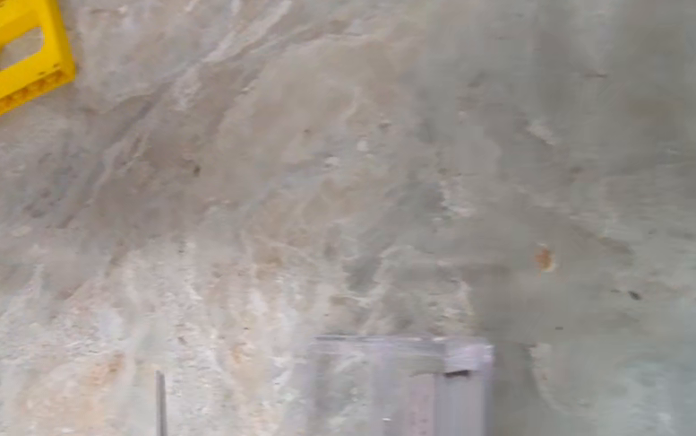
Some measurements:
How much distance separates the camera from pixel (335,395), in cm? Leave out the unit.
29.1
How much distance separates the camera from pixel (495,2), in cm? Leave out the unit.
32.3
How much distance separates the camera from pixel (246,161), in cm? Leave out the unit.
33.9
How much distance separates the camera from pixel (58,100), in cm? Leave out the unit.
39.6
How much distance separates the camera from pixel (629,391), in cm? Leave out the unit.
26.4
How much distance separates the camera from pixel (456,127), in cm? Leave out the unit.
31.1
